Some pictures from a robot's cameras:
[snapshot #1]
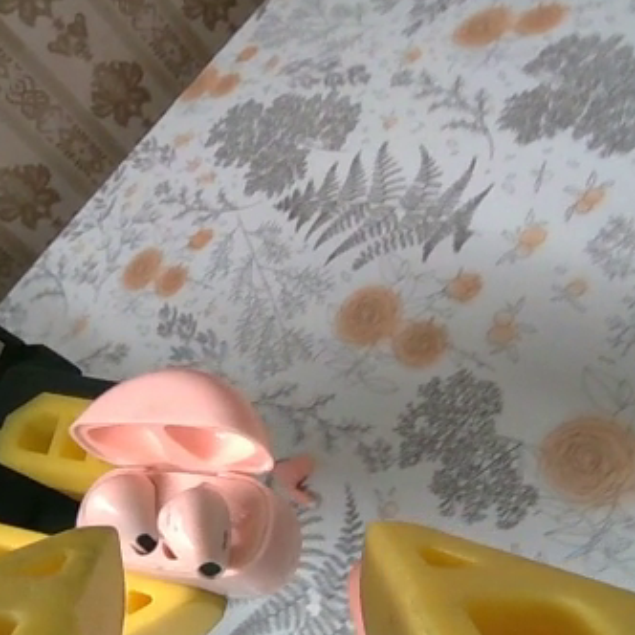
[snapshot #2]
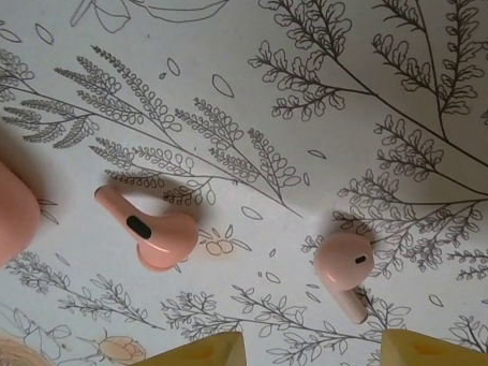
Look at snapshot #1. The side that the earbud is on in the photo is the left.
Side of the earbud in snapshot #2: right.
